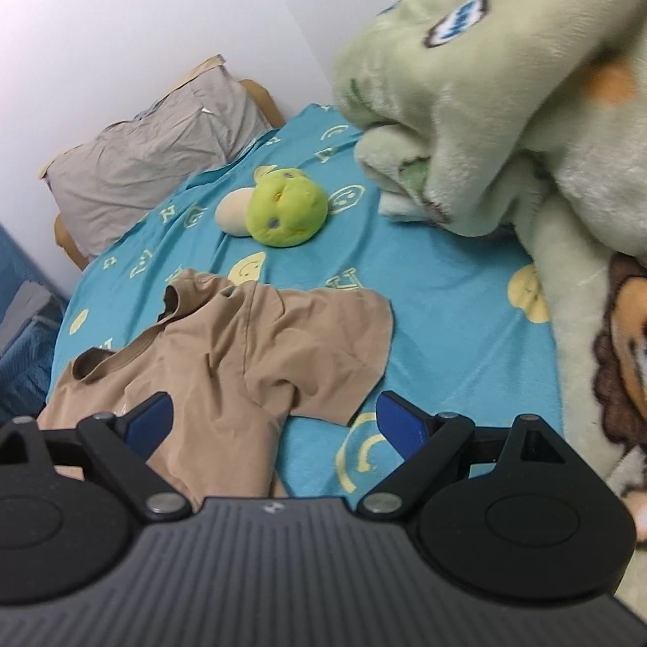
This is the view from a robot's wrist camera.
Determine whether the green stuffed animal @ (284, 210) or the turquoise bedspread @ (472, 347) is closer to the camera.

the turquoise bedspread

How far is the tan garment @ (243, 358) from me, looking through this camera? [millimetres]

366 millimetres

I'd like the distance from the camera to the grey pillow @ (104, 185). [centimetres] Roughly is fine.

94 centimetres

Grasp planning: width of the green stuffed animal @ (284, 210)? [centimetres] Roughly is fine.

11 centimetres

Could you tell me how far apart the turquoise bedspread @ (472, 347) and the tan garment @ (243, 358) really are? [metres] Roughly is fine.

0.22 metres

